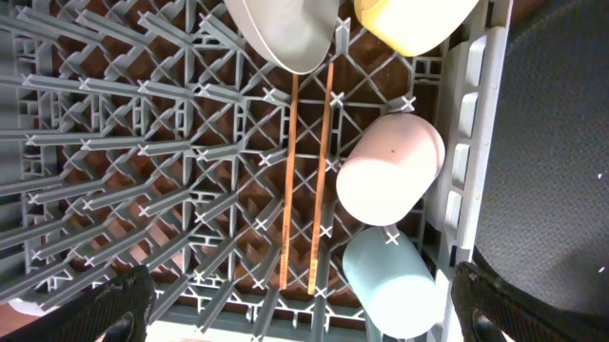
Point (48, 206) appears at a camera distance of 36.0 cm.
From the viewpoint of this photo, the plate at (284, 34) is 23.0 cm away.
Going straight from point (197, 305) to the plate at (284, 34) covers 31.5 cm.
From where the picture was taken, point (24, 185) is about 32.4 cm away.
From the lens, point (109, 48) is about 33.4 cm away.
For point (197, 305) versus point (527, 58), closer to the camera is point (527, 58).
From point (45, 120) to point (588, 265) it is 61.0 cm.
From the viewpoint of this photo, point (588, 265) is 31.7 cm away.
